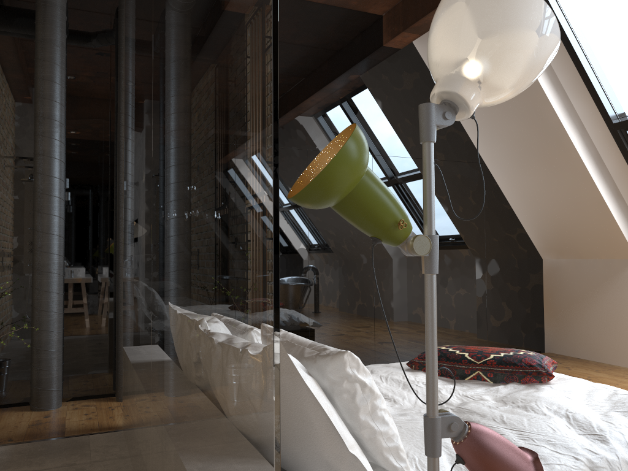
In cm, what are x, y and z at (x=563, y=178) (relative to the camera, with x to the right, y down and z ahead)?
(229, -53, 499)

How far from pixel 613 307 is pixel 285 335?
4311 mm

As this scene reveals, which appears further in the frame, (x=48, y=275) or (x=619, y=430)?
(x=48, y=275)

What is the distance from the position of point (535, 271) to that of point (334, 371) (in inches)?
195

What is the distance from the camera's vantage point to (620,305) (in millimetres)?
5070

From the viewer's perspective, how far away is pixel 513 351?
2887mm

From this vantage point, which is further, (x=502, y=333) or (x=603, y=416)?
(x=502, y=333)

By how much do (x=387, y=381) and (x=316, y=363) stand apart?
1.24 meters

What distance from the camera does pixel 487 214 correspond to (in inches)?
223

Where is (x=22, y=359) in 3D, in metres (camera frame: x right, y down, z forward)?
(-2.09, 0.89, 3.91)

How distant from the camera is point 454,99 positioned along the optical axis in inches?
41.5

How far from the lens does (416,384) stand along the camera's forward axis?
2.69 meters

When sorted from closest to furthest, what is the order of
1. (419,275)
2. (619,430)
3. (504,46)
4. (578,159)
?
(504,46)
(619,430)
(578,159)
(419,275)

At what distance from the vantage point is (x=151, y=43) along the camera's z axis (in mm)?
2134

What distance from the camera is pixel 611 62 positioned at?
4260 millimetres

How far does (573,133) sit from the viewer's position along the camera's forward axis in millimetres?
4673

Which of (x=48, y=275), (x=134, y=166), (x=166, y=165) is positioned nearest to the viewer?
(x=166, y=165)

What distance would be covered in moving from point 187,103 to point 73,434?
8.52 ft

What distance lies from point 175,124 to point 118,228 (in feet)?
8.66

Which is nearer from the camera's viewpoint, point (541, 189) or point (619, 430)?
point (619, 430)

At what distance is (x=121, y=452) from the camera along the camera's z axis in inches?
115

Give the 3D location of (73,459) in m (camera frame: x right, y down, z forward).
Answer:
(-1.25, 1.16, 2.82)

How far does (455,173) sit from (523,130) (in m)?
0.79
